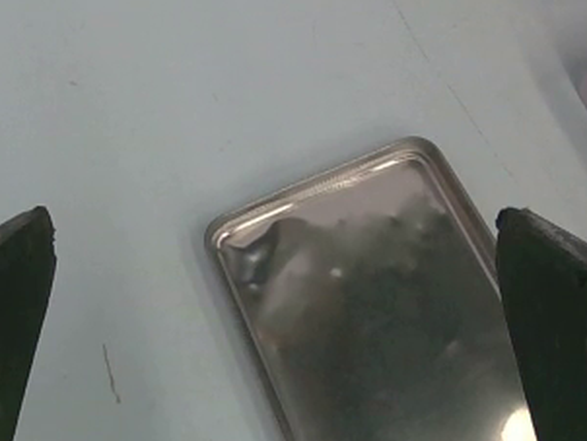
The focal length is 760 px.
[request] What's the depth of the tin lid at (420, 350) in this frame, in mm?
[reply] About 341 millimeters
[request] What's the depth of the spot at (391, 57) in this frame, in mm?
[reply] About 389 millimeters
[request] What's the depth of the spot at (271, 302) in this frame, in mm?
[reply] About 347 millimeters
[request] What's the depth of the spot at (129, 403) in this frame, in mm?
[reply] About 334 millimeters
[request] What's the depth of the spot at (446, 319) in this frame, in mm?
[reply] About 346 millimeters
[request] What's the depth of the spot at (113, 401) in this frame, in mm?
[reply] About 335 millimeters
